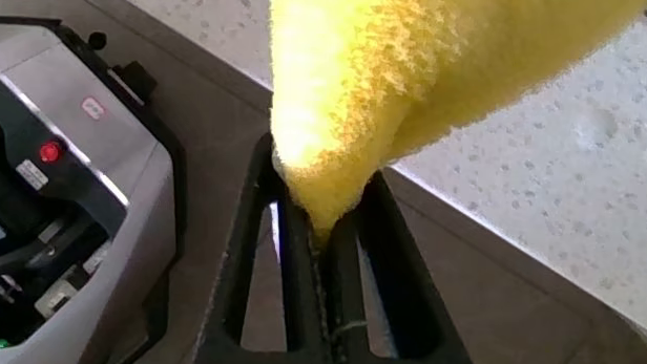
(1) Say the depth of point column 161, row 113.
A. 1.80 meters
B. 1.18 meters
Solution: B
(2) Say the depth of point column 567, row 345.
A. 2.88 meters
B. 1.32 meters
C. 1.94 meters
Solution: B
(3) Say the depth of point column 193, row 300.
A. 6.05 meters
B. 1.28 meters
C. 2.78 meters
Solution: B
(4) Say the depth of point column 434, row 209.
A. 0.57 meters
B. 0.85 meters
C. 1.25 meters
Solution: C
